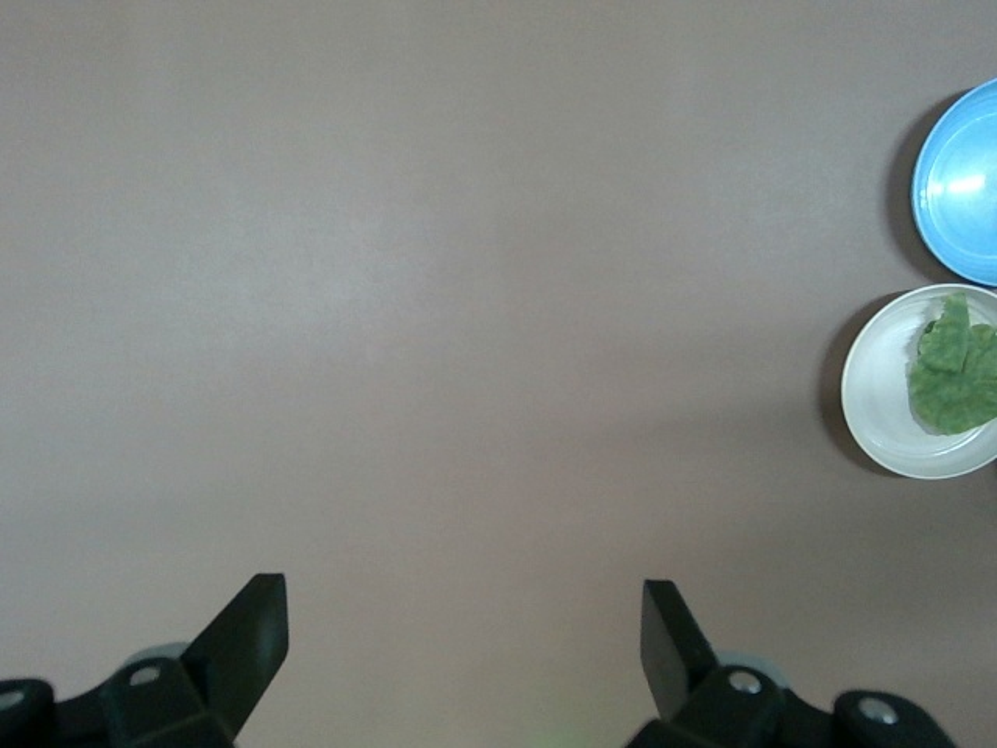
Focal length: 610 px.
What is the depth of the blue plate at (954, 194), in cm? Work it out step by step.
True size: about 15.7 cm
Opposite edges: (954, 105), (954, 271)
Size in the image = 271 - 105 = 166 px
Distance from the camera = focal length * true size / size in the image = 610 * 15.7 / 166 = 57.7 cm
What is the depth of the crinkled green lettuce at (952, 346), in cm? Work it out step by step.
True size: about 14.2 cm
Opposite edges: (952, 295), (952, 433)
Size in the image = 433 - 295 = 138 px
Distance from the camera = focal length * true size / size in the image = 610 * 14.2 / 138 = 62.8 cm
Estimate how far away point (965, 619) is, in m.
0.66
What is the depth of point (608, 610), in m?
0.66
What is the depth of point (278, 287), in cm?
62.3
